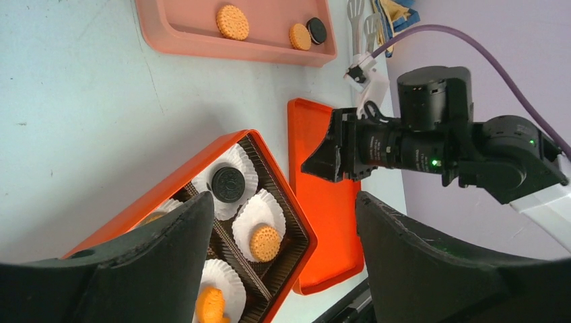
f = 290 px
Relative to the gripper's fingertips, the more distant of the black cookie at (229, 183) and the orange cookie at (232, 25) is the orange cookie.
Horizontally, the gripper falls on this side of the pale pink shallow tray at (181, 33) in the photo: right
In this shot, the vertical image direction of the pale pink shallow tray at (181, 33) with respect to the black cookie at (229, 183) is up.
